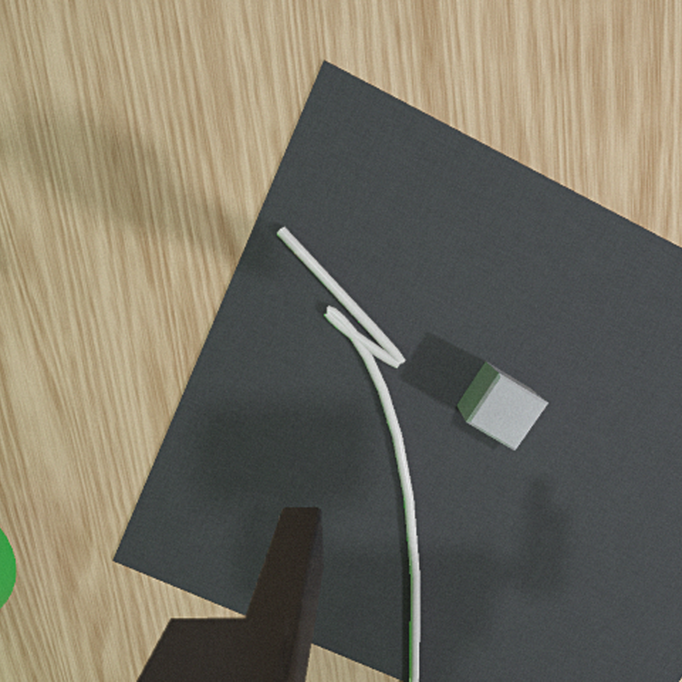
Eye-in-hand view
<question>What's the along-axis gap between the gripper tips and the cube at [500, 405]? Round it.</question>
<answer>10 cm</answer>
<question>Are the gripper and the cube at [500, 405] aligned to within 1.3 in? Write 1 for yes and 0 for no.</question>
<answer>1</answer>
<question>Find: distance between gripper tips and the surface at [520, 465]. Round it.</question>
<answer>14 cm</answer>
